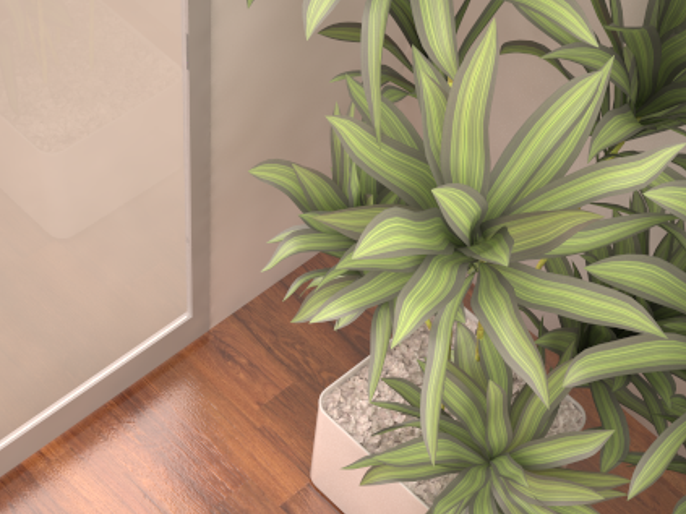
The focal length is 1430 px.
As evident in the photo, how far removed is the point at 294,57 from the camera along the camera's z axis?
297cm

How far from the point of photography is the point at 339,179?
7.59ft

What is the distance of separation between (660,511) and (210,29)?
1.48m

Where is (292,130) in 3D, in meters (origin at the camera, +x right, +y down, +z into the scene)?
(-0.11, -0.27, 3.14)

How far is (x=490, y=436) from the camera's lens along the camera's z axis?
248 cm

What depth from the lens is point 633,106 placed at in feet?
7.96

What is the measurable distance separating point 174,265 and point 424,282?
4.18 ft

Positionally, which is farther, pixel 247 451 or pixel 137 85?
pixel 247 451

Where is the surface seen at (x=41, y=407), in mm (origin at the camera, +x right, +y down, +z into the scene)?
(-649, 324, 3069)

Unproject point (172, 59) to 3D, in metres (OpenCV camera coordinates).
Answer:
(-0.31, -0.35, 2.66)

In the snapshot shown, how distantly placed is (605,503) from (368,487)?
60 centimetres

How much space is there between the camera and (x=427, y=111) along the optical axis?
1.86m

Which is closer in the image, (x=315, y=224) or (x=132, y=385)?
(x=315, y=224)

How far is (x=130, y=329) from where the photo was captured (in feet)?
10.3

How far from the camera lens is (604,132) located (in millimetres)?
2282

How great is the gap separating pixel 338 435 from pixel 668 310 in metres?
0.75

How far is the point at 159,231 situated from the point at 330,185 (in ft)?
2.56

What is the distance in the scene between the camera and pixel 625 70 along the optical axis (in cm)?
242

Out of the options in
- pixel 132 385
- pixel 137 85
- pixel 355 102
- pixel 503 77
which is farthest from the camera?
pixel 132 385

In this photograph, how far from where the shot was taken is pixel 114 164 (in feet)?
8.95

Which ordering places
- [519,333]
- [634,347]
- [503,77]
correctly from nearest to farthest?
[519,333] → [634,347] → [503,77]

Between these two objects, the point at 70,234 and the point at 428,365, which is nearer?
the point at 428,365

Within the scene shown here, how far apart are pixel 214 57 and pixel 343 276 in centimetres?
55
